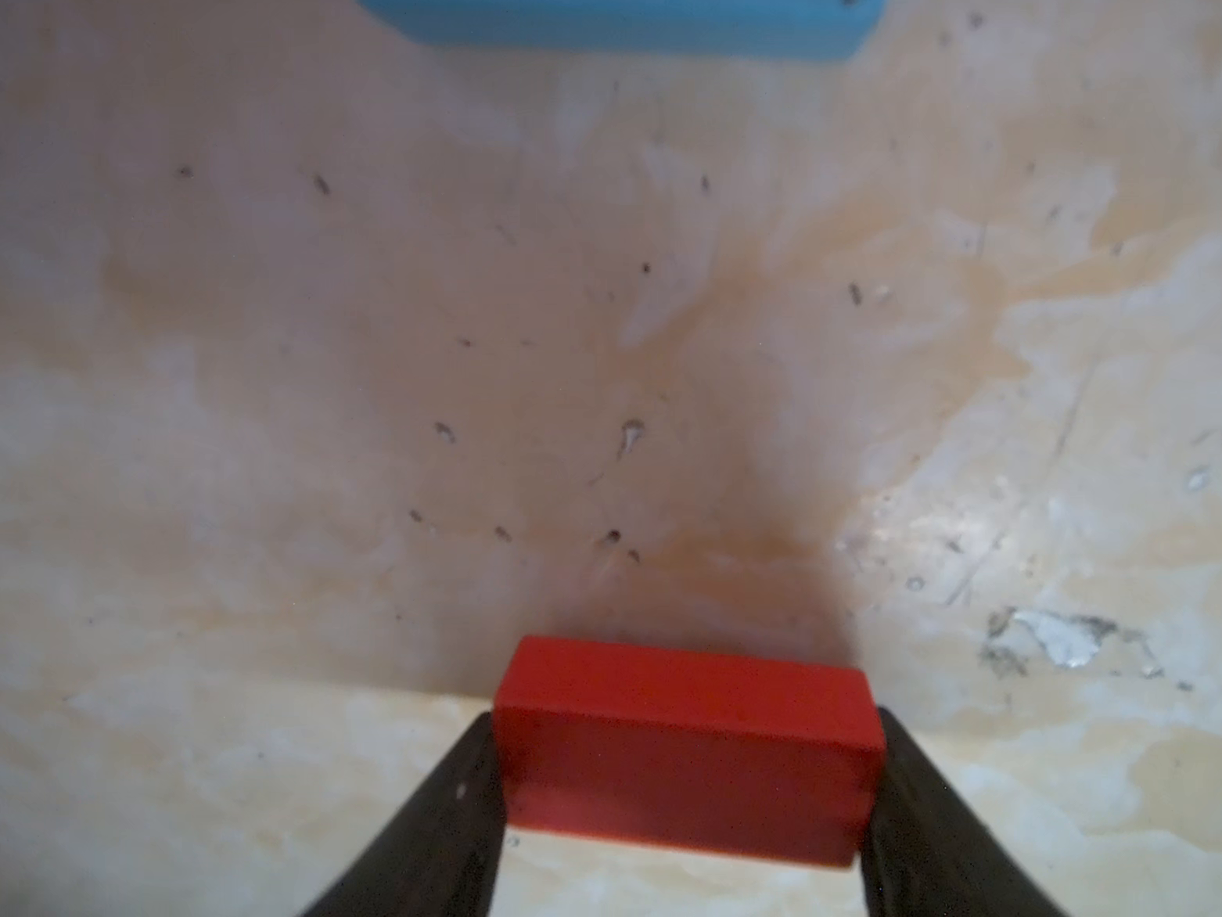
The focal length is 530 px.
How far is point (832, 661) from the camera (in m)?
0.10
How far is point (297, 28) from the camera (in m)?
0.07
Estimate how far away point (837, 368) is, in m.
0.08
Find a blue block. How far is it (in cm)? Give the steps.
Pixel: (463, 12)
Edges: (382, 18), (877, 18)
Size in pixels = 877 - 382 = 495 px
Real size ≈ 5.9 cm
Distance from the camera = focal length * real size / size in pixels = 530 * 5.9 / 495 = 6.3 cm
